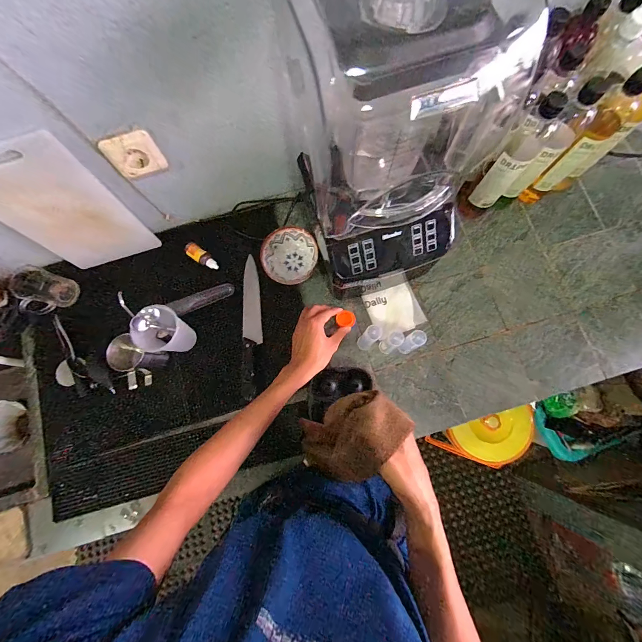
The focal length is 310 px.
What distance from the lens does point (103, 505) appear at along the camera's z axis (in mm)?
625

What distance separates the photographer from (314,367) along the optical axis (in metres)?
0.545

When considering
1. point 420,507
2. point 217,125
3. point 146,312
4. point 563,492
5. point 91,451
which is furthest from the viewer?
point 563,492

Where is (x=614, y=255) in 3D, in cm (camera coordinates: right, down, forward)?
(66.6, -14.8, 68.7)

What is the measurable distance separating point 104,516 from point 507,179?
1034 mm

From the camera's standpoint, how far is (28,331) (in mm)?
688

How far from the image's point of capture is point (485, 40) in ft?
0.886

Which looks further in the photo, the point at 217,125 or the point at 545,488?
the point at 545,488

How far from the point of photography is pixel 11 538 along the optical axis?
0.613 meters

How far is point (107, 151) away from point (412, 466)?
2.182ft

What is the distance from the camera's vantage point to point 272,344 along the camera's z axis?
67.2 cm

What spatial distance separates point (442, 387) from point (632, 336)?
0.417 metres

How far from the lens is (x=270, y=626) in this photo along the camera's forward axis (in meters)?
0.256

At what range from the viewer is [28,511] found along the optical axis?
0.624 m

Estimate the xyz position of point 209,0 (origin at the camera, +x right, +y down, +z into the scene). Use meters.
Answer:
(-0.133, -0.382, 0.367)

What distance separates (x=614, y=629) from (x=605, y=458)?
0.728 m

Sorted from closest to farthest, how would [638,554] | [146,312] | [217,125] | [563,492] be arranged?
1. [217,125]
2. [146,312]
3. [638,554]
4. [563,492]

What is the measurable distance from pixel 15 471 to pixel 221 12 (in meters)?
1.332

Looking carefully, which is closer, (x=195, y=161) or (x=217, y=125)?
(x=217, y=125)

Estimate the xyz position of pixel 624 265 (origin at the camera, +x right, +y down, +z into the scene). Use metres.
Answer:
(0.688, -0.125, 0.687)

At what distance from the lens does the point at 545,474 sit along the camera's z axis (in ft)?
4.446

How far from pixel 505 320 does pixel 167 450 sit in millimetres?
778

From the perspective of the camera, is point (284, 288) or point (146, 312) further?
point (284, 288)
